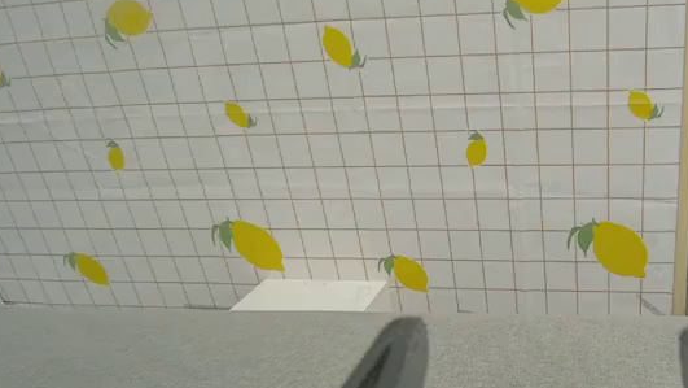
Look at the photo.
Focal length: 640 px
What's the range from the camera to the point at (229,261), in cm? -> ~117.0 centimetres
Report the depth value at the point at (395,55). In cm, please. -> ~92.8 centimetres
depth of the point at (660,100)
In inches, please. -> ~31.2 inches
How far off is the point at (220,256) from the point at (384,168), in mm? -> ~352 millimetres
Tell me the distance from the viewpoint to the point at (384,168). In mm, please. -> ~990 millimetres
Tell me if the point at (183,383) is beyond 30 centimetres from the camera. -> Yes
